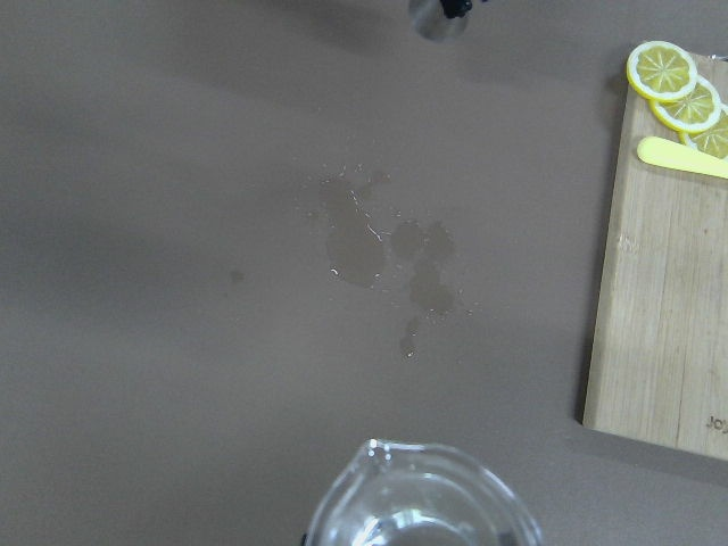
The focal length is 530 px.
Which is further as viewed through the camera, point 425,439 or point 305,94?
point 305,94

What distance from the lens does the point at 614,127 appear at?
0.447 metres

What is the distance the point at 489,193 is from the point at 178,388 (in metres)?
0.282

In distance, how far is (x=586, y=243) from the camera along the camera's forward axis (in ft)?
1.393

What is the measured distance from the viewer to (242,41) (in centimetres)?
43.8

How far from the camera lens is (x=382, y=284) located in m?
0.406

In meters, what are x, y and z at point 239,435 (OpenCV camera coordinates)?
(-0.090, 0.117, 0.376)

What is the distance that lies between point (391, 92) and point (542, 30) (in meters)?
0.149

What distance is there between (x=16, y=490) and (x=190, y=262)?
19.4 cm

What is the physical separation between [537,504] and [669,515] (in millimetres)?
100

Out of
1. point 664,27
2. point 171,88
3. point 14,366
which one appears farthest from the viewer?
point 664,27

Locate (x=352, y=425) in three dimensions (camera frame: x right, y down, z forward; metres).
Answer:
(-0.010, 0.113, 0.383)

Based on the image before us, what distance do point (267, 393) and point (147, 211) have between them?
6.58 inches

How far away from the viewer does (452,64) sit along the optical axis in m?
0.448

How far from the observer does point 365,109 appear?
43.4 cm

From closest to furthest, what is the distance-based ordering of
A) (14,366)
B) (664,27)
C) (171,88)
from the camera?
(14,366)
(171,88)
(664,27)

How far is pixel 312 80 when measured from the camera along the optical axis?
0.436 metres

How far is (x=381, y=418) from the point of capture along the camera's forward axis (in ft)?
1.266

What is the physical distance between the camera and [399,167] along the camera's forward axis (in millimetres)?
426

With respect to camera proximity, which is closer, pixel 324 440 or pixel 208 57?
pixel 324 440

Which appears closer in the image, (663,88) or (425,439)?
(425,439)

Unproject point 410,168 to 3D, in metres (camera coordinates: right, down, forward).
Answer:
(0.036, -0.083, 0.427)

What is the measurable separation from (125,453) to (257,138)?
254 millimetres
